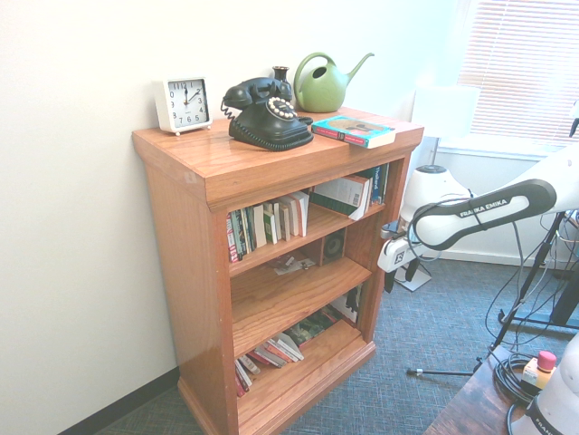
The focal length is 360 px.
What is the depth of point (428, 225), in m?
0.723
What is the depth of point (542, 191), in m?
0.595
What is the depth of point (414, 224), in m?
0.753
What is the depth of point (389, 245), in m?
0.858
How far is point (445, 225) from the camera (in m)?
0.703
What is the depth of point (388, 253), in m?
0.863
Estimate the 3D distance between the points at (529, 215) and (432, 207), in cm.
16.3
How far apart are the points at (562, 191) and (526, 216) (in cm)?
6.2
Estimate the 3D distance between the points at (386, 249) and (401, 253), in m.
0.052
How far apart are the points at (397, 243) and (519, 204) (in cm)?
29.3
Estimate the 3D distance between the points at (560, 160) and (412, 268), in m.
0.470
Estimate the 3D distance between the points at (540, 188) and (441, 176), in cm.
21.5
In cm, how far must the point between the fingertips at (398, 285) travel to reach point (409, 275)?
4.2
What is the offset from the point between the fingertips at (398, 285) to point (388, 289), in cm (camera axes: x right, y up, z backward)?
-3.7, -0.5, 3.5
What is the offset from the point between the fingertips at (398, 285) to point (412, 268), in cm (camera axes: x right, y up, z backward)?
3.8, 4.5, 0.6
